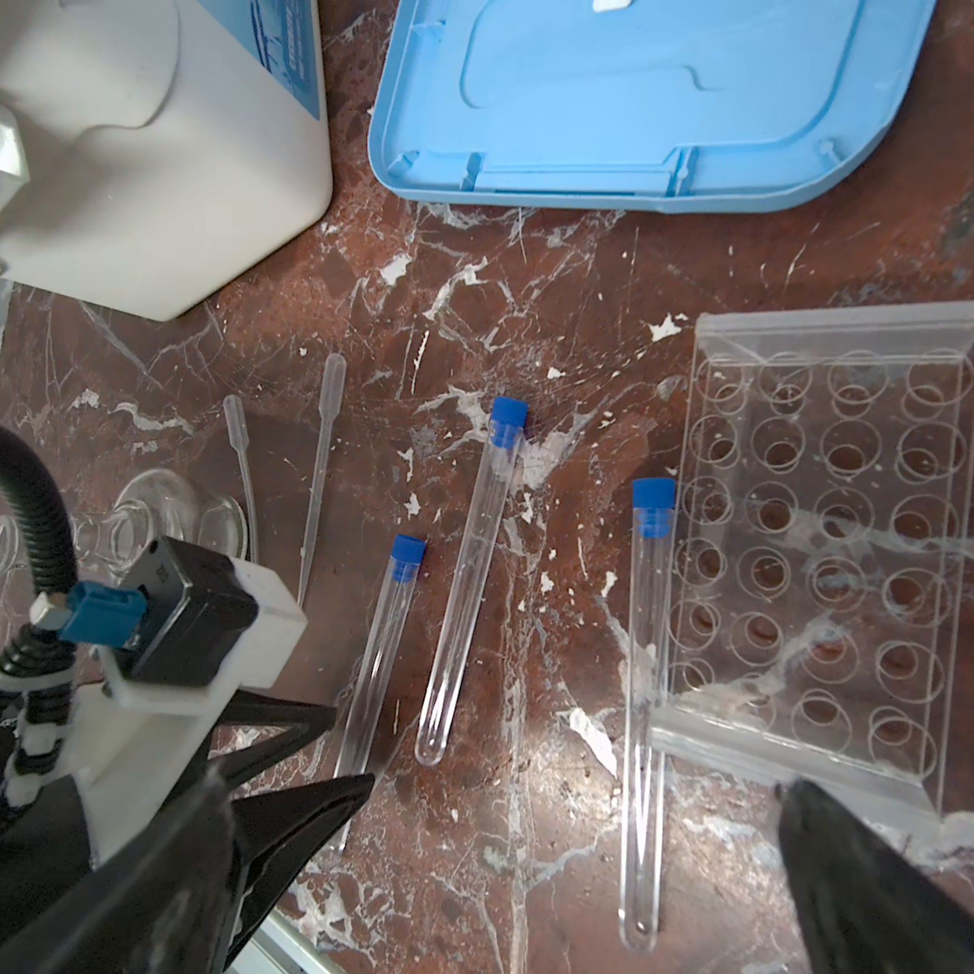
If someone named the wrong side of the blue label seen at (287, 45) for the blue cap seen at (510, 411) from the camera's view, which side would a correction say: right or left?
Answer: Right
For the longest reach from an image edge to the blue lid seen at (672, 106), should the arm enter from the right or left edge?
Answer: Left
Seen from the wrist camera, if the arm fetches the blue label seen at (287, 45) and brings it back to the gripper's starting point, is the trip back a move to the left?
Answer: No
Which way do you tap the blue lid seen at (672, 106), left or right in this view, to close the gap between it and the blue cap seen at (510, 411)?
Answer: Left
